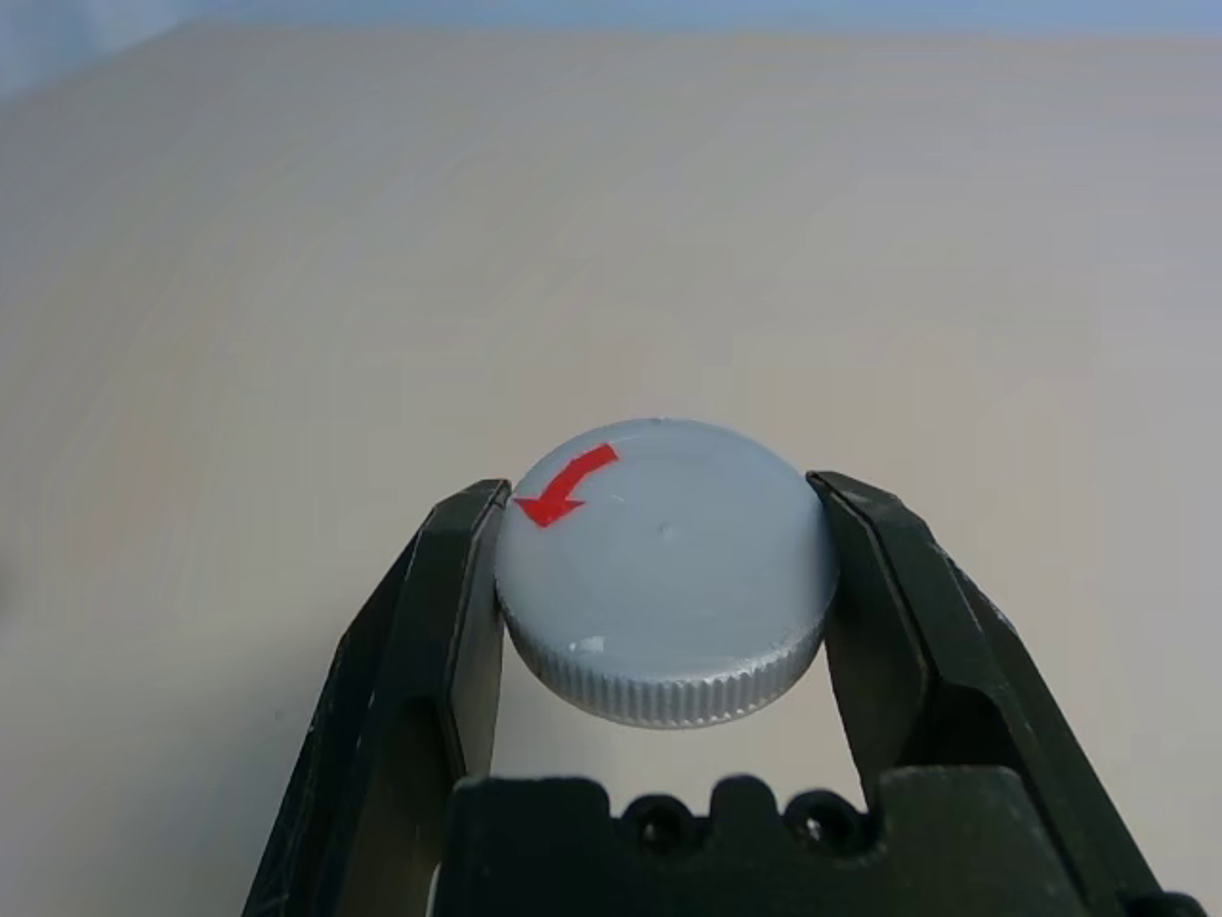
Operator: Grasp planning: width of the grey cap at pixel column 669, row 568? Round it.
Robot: ~0.05m
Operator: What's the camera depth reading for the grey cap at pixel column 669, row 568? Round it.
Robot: ~0.11m
